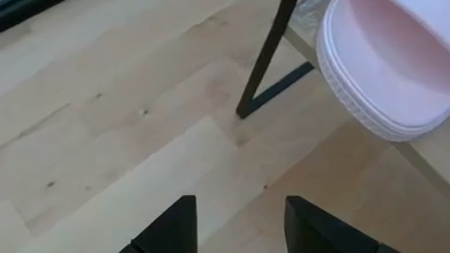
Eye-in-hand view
Query: how far in front of the tool tip is the pink slide at 439,5, along the approach
Give it in millimeters.
Result: 115
Query: how far sideways is the pink slide at 439,5 from the tool tip
Give it in millimeters.
Result: right by 113
Query: I want to point straight at the pink slide at 439,5. In my camera view, up or down?
Result: up
